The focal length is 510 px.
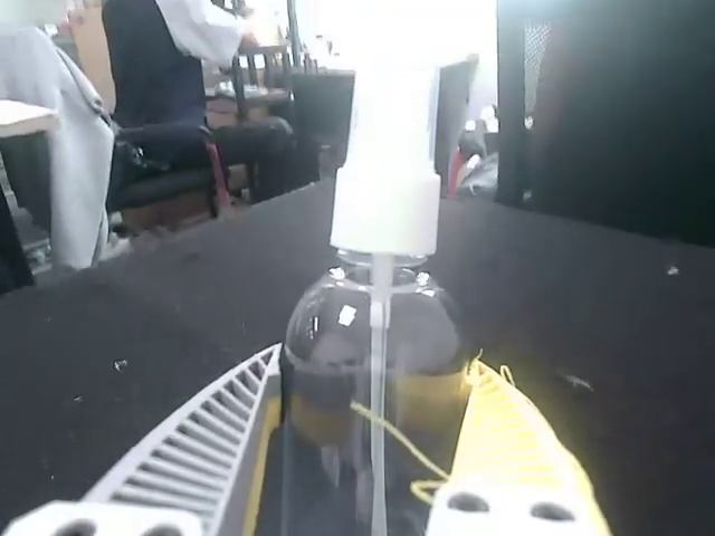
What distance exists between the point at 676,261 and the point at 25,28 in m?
1.687

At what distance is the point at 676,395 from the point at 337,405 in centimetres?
20.1

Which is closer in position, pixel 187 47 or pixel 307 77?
pixel 187 47

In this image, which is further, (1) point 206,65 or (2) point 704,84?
(1) point 206,65

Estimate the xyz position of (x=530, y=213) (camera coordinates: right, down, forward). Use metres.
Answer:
(0.154, -0.040, 0.422)

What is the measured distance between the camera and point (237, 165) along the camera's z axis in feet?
6.371

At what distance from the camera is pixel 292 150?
2.006 m

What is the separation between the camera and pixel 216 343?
0.920ft

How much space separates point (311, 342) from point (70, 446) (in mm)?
167

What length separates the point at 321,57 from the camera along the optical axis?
86.42 inches

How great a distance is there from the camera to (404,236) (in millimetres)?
105

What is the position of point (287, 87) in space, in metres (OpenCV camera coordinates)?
(-0.240, -0.740, 2.166)

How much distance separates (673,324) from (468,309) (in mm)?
110

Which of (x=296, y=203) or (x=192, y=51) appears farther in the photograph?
(x=192, y=51)

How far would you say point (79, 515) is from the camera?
7.0 cm

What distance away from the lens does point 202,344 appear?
281 millimetres

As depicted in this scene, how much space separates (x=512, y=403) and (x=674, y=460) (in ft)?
0.475

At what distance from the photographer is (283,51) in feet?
6.890

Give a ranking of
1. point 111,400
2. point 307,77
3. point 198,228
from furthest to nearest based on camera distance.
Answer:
point 307,77 > point 198,228 > point 111,400

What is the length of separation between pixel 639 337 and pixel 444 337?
214 mm

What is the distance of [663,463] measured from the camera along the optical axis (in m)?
0.200

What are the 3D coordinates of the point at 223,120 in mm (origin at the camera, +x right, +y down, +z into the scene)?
(-478, -563, 2025)

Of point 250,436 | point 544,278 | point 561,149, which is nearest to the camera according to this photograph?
point 250,436
